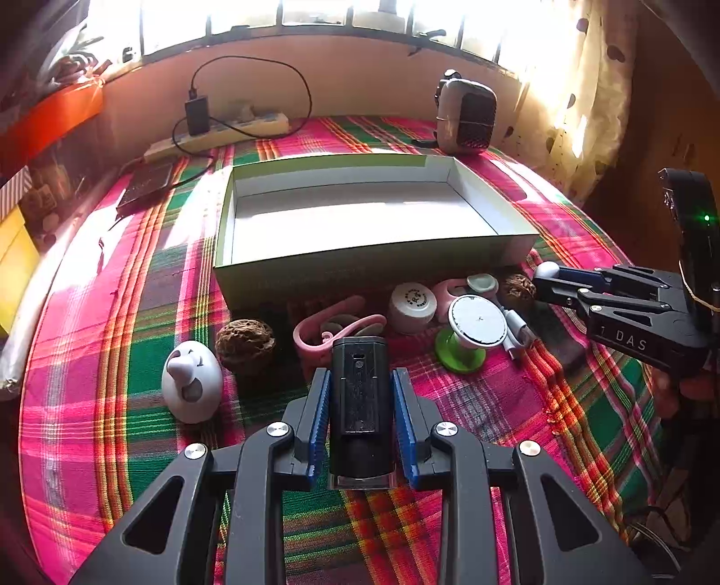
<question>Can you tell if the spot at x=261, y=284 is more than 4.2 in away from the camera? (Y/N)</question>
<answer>Y</answer>
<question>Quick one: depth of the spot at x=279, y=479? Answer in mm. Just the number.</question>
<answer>61</answer>
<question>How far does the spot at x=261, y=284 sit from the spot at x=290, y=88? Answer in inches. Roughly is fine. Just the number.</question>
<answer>20</answer>
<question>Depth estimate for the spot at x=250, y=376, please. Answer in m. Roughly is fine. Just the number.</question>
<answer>0.14</answer>
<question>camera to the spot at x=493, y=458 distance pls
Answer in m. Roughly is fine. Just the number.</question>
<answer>0.06</answer>
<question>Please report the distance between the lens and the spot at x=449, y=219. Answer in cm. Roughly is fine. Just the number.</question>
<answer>25</answer>
